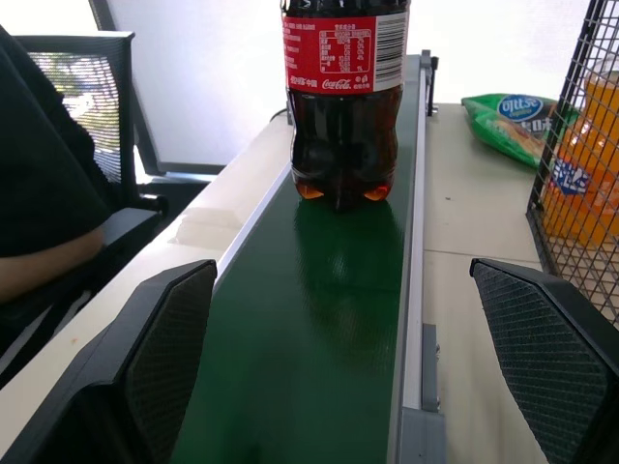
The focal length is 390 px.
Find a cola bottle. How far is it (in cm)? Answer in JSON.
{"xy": [343, 96], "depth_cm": 18.1}
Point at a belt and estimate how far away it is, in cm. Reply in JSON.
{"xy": [330, 318], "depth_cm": 14.5}
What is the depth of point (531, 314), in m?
0.076
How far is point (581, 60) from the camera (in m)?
0.261
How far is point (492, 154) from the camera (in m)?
0.430
